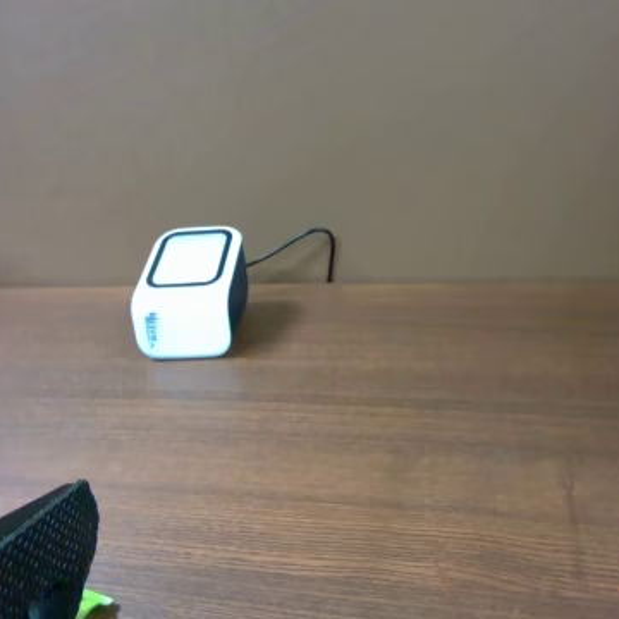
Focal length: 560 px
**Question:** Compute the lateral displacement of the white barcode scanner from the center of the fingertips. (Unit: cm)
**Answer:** 15.6 centimeters left.

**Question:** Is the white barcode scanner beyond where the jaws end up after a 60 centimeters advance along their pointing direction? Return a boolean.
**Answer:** False

